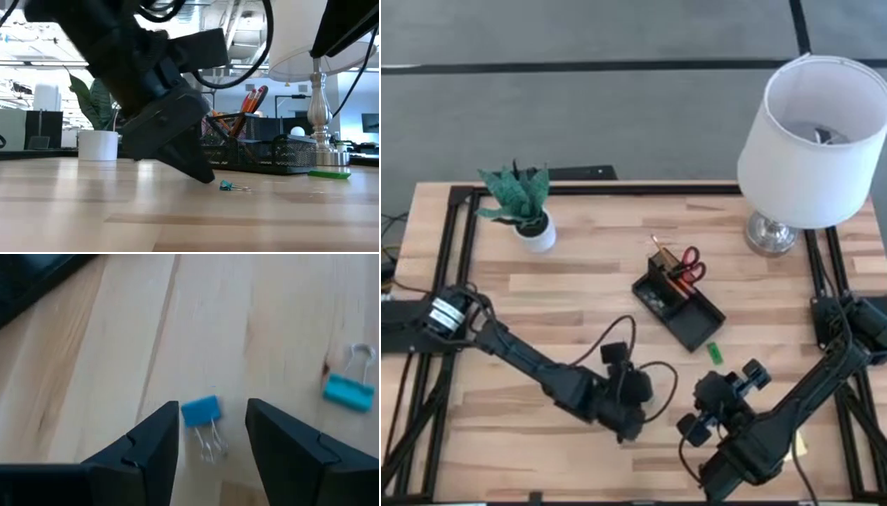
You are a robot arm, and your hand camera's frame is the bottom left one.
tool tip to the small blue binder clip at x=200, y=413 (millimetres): 6
